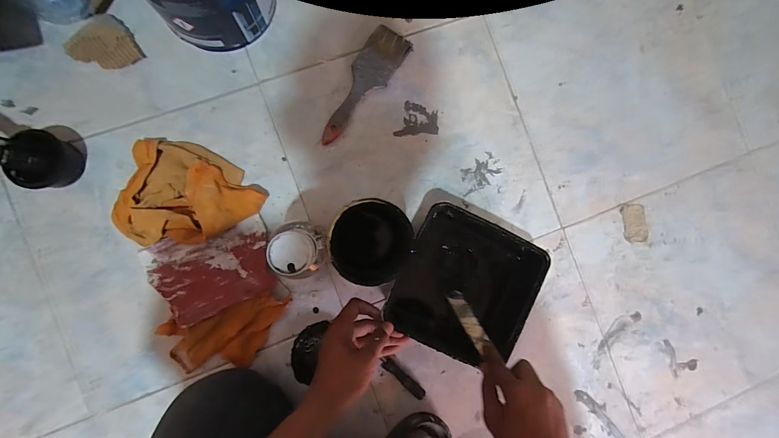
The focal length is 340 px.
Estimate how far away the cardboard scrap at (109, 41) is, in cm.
51.8
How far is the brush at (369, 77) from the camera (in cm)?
55.3
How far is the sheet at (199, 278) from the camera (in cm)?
51.4
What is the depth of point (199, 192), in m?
0.48
